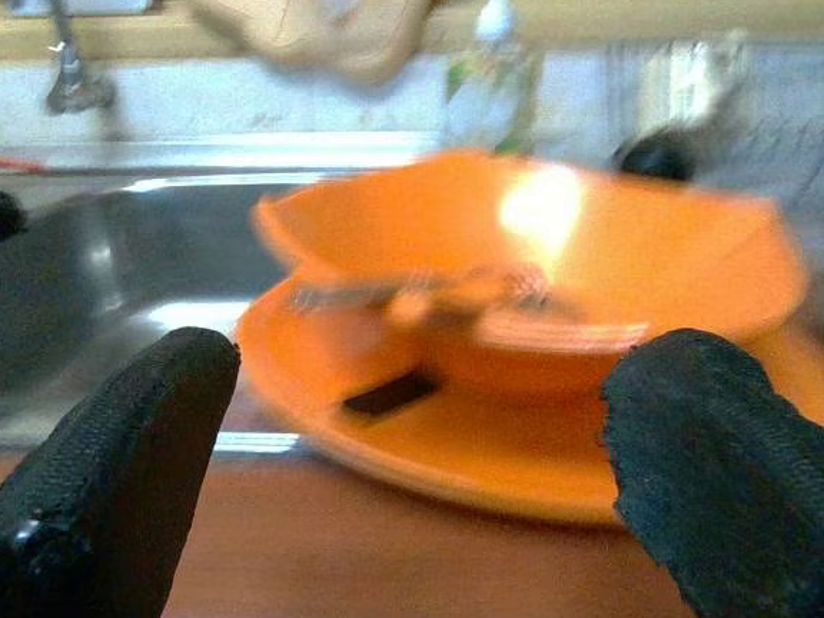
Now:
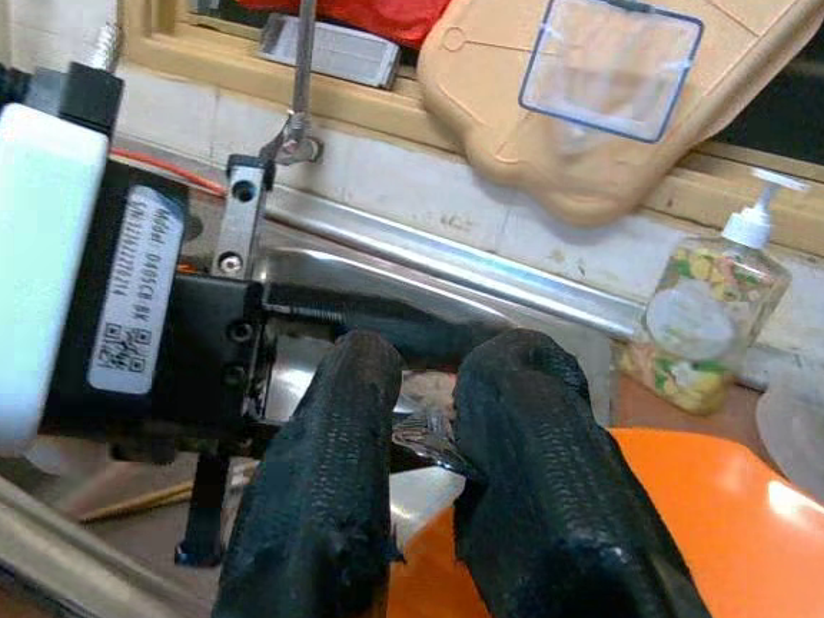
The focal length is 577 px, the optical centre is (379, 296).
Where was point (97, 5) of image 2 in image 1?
out of view
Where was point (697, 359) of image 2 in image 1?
[493, 147]
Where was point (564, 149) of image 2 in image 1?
[332, 14]
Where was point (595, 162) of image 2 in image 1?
[364, 17]
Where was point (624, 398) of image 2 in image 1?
hidden
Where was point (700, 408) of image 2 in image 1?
hidden
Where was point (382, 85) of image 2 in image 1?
[147, 9]
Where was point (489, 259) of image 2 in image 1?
[308, 141]
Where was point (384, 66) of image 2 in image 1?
out of view
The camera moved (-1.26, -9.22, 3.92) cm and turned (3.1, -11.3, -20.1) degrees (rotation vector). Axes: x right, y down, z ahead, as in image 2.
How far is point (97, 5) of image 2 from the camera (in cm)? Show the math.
Match in image 1: out of view, so can't triangulate
Depth ≈ 72.1 cm
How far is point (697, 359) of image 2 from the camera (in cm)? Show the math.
Match in image 1: (493, 147)
Lens distortion: small
Without the rotation = (493, 147) rotated by (-3.1, 11.3, 20.1) degrees = (656, 242)
Parallax in y = 242 − 359 = -117 px
Pixels from centre = 242 − 296 = -54 px
Depth = (focal length × move down − pixels from centre × move ahead) ÷ parallax = (577 × (-9.22) − (-54) × 3.92) ÷ (-117) = (-5319.94 − (-211.68)) ÷ (-117) = -5108.26 ÷ (-117) = 43.7 cm
